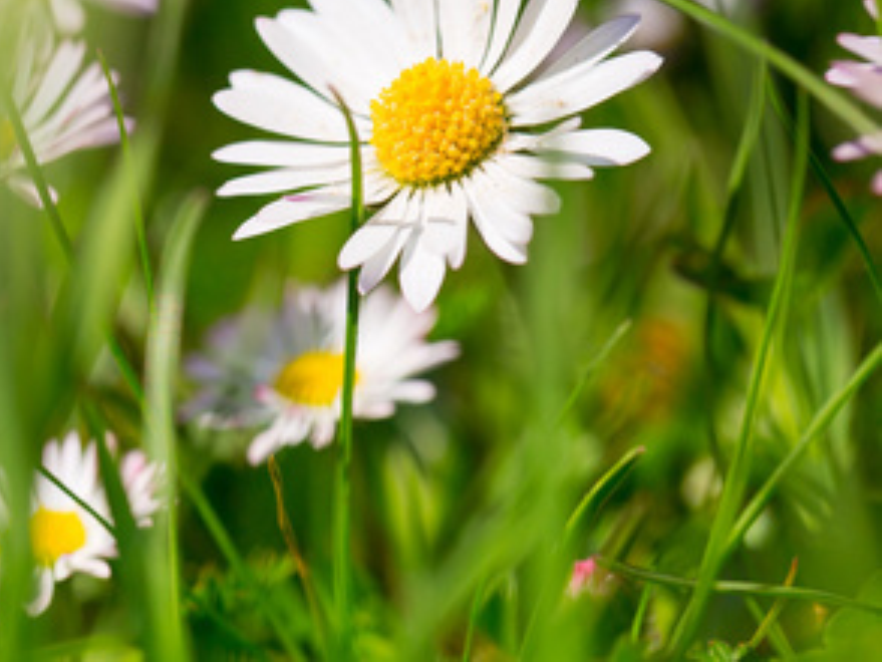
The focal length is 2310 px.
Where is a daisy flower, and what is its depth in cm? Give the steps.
Position in the image: (431, 103)
Edges: (221, 188), (636, 25)
Apparent span = sqrt((636 - 221)**2 + (188 - 25)**2) = 446 px
Physical span ~ 2.5 cm
Distance = focal length * physical span / apparent span = 2310 * 2.5 / 446 = 12.9 cm
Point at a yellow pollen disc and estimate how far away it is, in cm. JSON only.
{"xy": [437, 121], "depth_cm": 12.6}
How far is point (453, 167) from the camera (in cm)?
12.6
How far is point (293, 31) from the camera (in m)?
0.131
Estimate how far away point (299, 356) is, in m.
0.147
